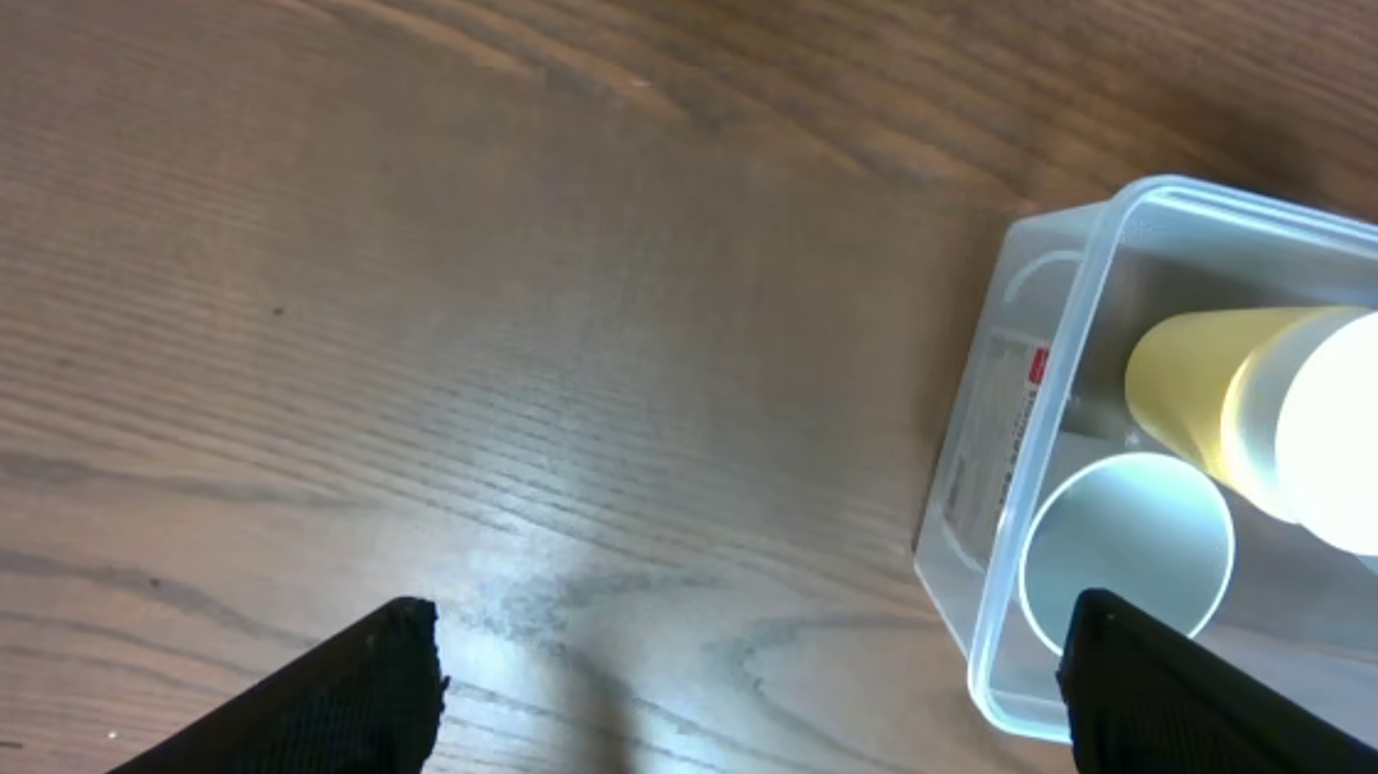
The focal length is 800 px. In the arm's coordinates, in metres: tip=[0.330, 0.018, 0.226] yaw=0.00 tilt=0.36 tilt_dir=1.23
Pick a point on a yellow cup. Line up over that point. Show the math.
Yellow cup: at (1202, 352)
Going straight down, the gripper lands at: (661, 365)
Error right in the image: about 0.196 m
Error up in the image: about 0.012 m
Image right, in the arm's axes = (cos(yaw), sin(yaw)) = (cos(0.00), sin(0.00)) = (1.000, 0.000)
Image up, in the arm's axes = (-sin(yaw), cos(yaw)) = (0.000, 1.000)
Move = error right * image right + error up * image up = 0.196 * (1.000, 0.000) + 0.012 * (0.000, 1.000) = (0.196, 0.012) m
New position = tip + move = (0.330, 0.018) + (0.196, 0.012) = (0.526, 0.030) m
Distance to move = sqrt(0.196^2 + 0.012^2) = 0.196 m
Lined up before moving (within 0.02 m)? 0.196 >= 0.02, so no
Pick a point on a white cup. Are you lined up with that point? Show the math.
White cup: at (1131, 531)
Going straight down, the gripper lands at: (661, 365)
Error right in the image: about 0.172 m
Error up in the image: about -0.055 m
Image right, in the arm's axes = (cos(yaw), sin(yaw)) = (cos(0.00), sin(0.00)) = (1.000, 0.000)
Image up, in the arm's axes = (-sin(yaw), cos(yaw)) = (0.000, 1.000)
Move = error right * image right + error up * image up = 0.172 * (1.000, 0.000) + (-0.055) * (0.000, 1.000) = (0.172, -0.055) m
New position = tip + move = (0.330, 0.018) + (0.172, -0.055) = (0.502, -0.037) m
Distance to move = sqrt(0.172^2 + (-0.055)^2) = 0.181 m
Lined up (within 0.02 m)? 0.181 >= 0.02, so no
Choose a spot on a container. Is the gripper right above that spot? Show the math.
Container: at (1050, 323)
Going straight down, the gripper lands at: (661, 365)
Error right in the image: about 0.126 m
Error up in the image: about 0.024 m
Image right, in the arm's axes = (cos(yaw), sin(yaw)) = (cos(0.00), sin(0.00)) = (1.000, 0.000)
Image up, in the arm's axes = (-sin(yaw), cos(yaw)) = (0.000, 1.000)
Move = error right * image right + error up * image up = 0.126 * (1.000, 0.000) + 0.024 * (0.000, 1.000) = (0.126, 0.024) m
New position = tip + move = (0.330, 0.018) + (0.126, 0.024) = (0.456, 0.042) m
Distance to move = sqrt(0.126^2 + 0.024^2) = 0.128 m
Lined up (within 0.02 m)? 0.128 >= 0.02, so no
